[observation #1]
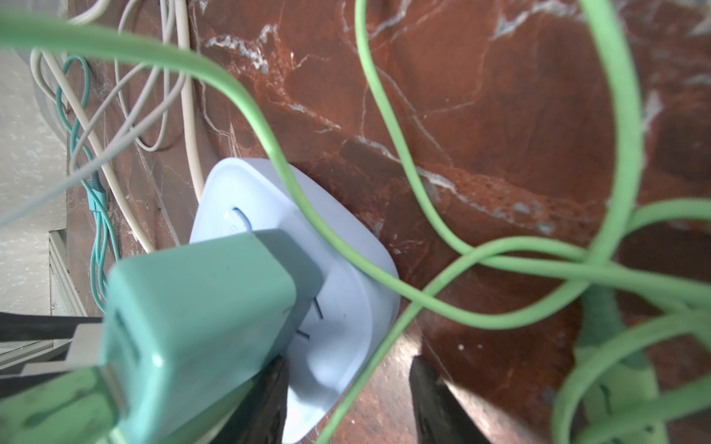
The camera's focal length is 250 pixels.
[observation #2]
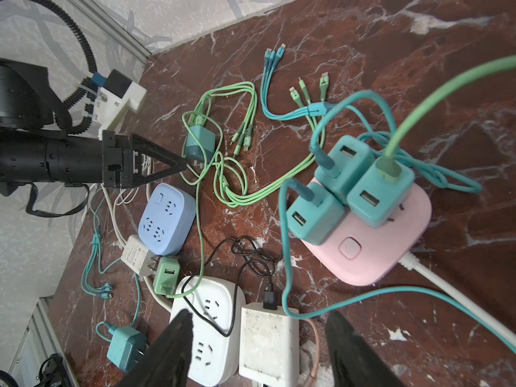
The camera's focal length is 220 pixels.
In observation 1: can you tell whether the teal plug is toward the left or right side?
left
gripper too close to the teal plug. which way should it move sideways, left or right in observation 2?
left
